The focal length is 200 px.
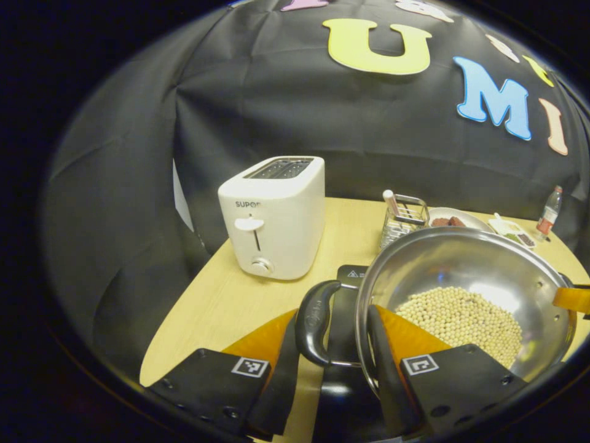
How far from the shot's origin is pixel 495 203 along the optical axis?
42.2 centimetres

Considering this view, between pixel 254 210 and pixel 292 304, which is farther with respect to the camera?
pixel 292 304

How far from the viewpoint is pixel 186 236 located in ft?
2.115

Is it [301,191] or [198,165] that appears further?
[198,165]

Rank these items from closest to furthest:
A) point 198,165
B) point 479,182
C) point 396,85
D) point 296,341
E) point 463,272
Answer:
point 296,341, point 463,272, point 396,85, point 479,182, point 198,165

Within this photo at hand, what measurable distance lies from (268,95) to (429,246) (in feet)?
1.923

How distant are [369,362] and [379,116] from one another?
577 millimetres

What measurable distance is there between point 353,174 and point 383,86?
319 mm

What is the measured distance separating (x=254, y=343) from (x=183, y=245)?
2.138ft

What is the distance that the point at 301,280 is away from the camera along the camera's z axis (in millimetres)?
311

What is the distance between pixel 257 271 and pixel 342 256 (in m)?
0.161

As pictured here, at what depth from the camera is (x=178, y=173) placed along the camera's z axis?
64.2cm

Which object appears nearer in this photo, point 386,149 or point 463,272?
point 463,272

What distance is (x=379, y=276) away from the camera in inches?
6.42

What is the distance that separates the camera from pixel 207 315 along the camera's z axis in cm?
25.2

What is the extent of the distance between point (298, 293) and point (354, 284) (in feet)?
0.318

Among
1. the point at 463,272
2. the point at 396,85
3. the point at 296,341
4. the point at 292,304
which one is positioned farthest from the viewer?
the point at 396,85

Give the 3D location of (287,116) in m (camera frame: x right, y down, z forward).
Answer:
(-0.036, -0.338, 0.491)

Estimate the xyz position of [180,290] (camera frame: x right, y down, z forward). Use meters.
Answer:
(-0.412, 0.263, 0.566)

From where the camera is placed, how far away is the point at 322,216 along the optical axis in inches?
16.08

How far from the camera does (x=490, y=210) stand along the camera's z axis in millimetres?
443

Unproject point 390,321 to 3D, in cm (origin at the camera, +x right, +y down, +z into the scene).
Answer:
(5.8, 7.4, 10.0)

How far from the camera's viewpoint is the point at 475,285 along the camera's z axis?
17.0 cm
